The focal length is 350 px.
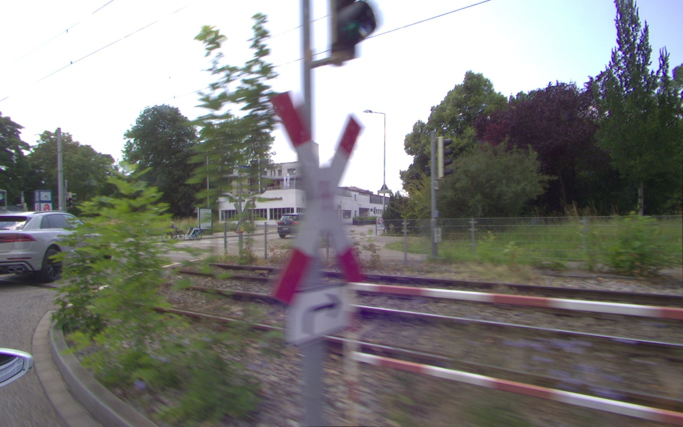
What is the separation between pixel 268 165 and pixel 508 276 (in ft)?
23.2

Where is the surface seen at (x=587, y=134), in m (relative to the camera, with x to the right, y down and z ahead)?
(12.74, -4.28, 18.11)

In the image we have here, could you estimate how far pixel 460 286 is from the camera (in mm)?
7627

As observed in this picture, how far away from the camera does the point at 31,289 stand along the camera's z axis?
7556mm

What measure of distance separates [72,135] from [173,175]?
138ft

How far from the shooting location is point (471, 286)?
747cm

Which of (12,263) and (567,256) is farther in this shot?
(567,256)

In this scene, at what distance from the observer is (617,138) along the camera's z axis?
15.7 metres

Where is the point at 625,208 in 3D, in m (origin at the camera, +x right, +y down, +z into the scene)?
(18.00, -0.71, 22.16)

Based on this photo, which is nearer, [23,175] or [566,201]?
[566,201]

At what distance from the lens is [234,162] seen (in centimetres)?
264

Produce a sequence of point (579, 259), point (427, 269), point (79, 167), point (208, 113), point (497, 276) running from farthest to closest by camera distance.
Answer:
point (79, 167) → point (579, 259) → point (427, 269) → point (497, 276) → point (208, 113)

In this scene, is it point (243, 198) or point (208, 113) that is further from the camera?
point (243, 198)

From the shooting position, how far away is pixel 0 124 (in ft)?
183

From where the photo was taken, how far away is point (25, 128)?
60.3m

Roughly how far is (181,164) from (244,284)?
48151 mm

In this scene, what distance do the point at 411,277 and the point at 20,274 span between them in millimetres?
9186

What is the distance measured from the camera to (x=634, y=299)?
6.14m

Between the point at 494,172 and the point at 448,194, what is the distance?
197 centimetres

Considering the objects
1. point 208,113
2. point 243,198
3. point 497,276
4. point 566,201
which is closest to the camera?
point 208,113

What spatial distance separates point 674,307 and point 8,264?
12377mm

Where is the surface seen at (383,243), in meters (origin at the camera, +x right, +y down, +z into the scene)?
(2.17, 1.16, 18.13)

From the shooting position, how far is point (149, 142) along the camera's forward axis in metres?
50.6
